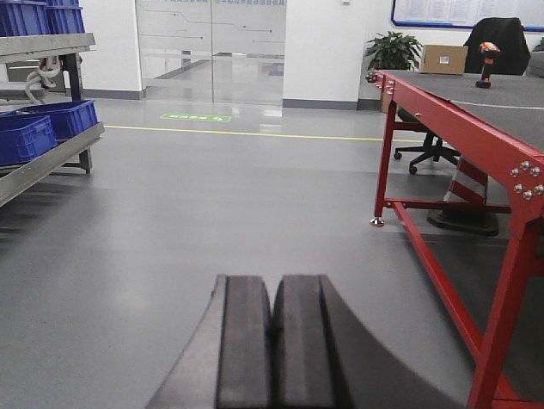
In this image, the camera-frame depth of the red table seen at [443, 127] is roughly 137.7 centimeters.
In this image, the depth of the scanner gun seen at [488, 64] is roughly 184.0 centimeters.
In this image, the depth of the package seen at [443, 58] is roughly 228.3 centimeters.
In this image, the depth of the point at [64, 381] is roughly 126.8 centimeters.
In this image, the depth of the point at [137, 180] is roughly 276.8 centimeters.
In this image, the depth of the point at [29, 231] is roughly 208.4 centimeters.
